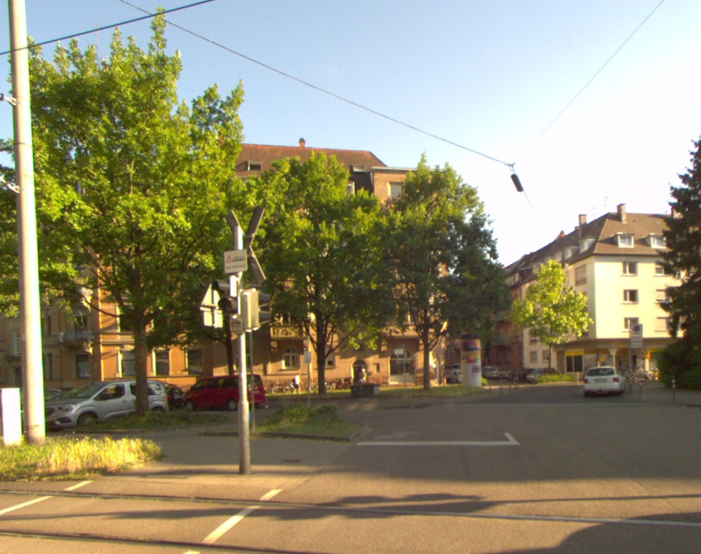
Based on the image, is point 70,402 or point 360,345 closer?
point 70,402

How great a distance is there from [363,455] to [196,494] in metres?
4.02

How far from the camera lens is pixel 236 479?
7.98 meters

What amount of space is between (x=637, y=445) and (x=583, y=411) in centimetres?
804

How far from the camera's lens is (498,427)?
42.9ft

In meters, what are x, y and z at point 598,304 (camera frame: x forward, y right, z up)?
(46.90, 24.25, -2.48)

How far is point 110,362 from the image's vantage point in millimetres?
43084

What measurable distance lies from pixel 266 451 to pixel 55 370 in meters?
40.0

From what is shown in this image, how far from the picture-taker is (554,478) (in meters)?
6.52

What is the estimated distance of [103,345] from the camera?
43.2 metres

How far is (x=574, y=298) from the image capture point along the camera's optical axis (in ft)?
158

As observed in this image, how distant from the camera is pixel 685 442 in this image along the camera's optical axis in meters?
9.01

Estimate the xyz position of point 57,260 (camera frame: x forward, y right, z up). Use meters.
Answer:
(14.76, -7.48, 0.28)

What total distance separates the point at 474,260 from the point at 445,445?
63.8 feet

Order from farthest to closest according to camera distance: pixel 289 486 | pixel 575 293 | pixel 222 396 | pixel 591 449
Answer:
1. pixel 575 293
2. pixel 222 396
3. pixel 591 449
4. pixel 289 486

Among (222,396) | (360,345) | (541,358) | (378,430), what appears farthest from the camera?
(541,358)

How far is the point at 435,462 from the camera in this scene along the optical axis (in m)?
8.70

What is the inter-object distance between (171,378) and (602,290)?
3998 centimetres

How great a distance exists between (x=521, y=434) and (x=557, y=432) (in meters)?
0.94

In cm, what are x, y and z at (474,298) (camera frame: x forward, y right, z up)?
(2709, 683, -116)

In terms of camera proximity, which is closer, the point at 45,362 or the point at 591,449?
the point at 591,449

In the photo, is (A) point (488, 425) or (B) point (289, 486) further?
(A) point (488, 425)

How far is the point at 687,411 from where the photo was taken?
14867 mm
